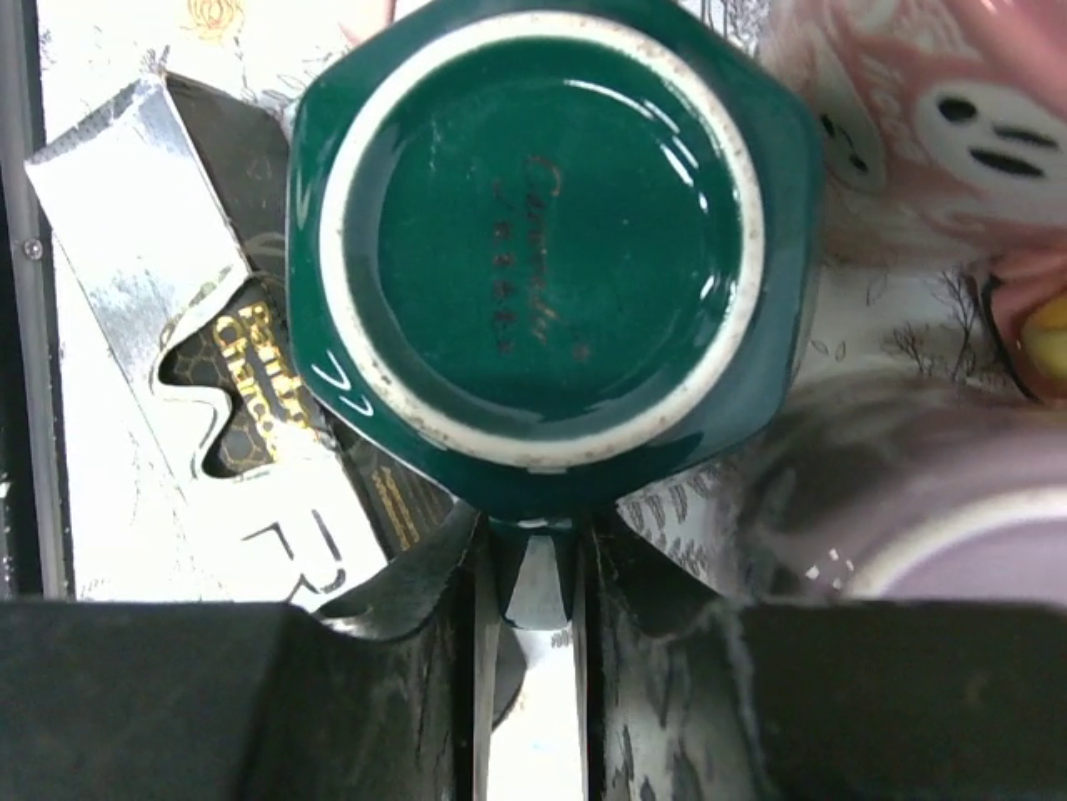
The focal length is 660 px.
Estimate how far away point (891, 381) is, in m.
0.164
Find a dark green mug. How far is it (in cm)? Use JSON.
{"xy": [554, 201], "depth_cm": 7.1}
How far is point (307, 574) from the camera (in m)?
0.163
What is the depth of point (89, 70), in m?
0.202
